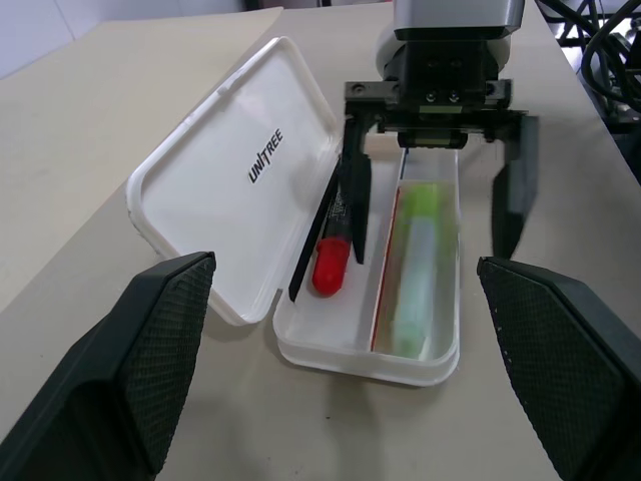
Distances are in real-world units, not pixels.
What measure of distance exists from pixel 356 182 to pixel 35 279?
0.22 meters

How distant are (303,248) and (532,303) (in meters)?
0.16

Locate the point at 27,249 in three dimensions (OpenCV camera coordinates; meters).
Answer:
(-0.211, 0.005, 0.281)

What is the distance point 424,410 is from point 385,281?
6.9cm

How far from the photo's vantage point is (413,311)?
0.617ft

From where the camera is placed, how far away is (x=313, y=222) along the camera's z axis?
0.25 metres

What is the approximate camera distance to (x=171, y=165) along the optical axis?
0.17 meters

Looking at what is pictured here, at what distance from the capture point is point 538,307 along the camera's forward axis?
76 millimetres

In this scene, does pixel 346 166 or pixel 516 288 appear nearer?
pixel 516 288

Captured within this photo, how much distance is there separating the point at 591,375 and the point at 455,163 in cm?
23.3

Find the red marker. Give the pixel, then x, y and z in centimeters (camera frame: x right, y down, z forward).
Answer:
[333, 256], at (0.7, 0.8, 21.5)

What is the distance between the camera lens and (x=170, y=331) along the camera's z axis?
7.4 centimetres

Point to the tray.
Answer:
(301, 346)

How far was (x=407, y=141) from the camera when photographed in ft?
0.68

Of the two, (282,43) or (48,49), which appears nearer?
(282,43)

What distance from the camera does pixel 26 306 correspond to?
23.9cm

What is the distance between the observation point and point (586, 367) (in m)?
0.06

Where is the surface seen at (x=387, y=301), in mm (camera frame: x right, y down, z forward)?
(34, 30, 199)

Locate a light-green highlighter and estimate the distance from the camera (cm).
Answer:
(418, 269), 20.9 cm
